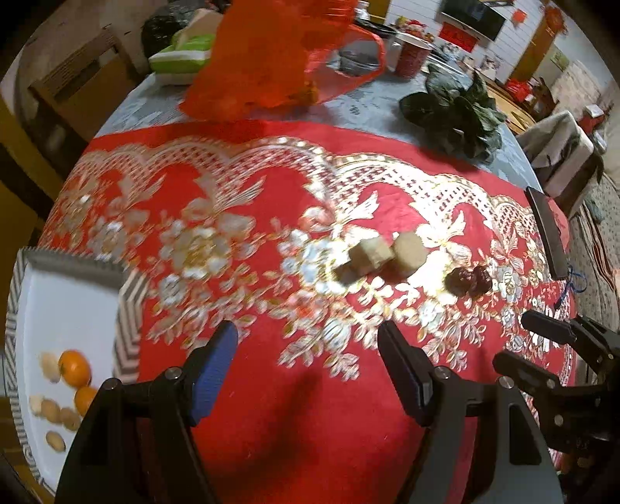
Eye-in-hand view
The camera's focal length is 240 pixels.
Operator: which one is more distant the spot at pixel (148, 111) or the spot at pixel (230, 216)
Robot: the spot at pixel (148, 111)
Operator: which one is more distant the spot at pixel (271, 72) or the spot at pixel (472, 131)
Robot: the spot at pixel (472, 131)
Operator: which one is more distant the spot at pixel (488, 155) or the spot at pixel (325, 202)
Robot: the spot at pixel (488, 155)
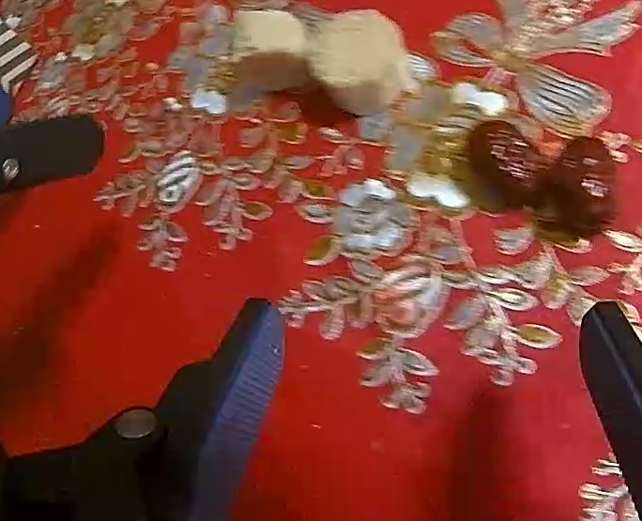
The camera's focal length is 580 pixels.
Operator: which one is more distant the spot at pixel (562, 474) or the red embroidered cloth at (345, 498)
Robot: the red embroidered cloth at (345, 498)
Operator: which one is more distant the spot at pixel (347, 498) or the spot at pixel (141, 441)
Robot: the spot at pixel (347, 498)
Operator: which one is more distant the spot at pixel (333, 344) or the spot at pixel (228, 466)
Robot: the spot at pixel (333, 344)
